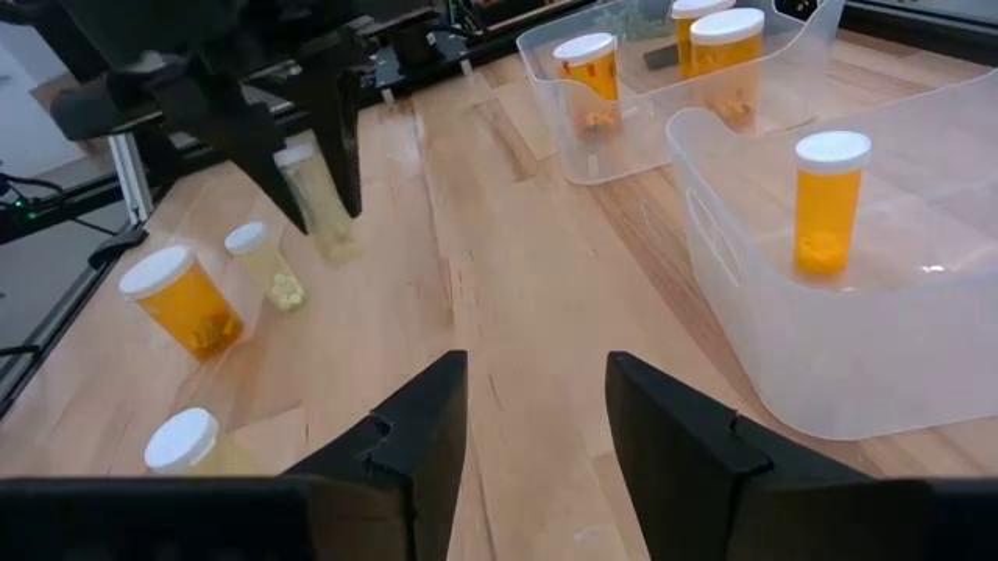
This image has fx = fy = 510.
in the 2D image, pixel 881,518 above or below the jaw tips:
Below.
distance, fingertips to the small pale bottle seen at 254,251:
27.3 cm.
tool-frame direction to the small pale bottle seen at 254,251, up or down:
Down.
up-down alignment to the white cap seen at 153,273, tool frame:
Down by 4.7 cm.
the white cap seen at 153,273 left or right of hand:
Left.
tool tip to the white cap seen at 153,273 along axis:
19.6 cm.
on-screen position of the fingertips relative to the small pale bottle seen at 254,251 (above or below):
Below.
